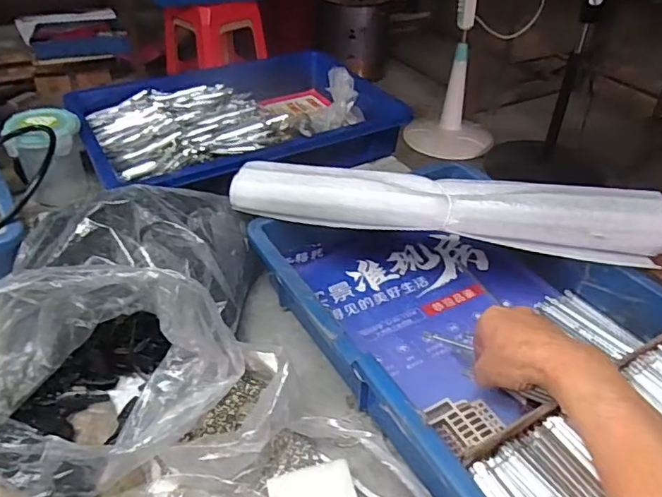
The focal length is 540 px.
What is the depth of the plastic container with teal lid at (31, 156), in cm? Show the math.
Edge pixels: (48, 107), (48, 207)
Physical size ≈ 12.4 cm
Size in the image = 207 - 107 = 100 px
Distance = focal length · physical size / size in the image = 540 · 12.4 / 100 = 67.0 cm
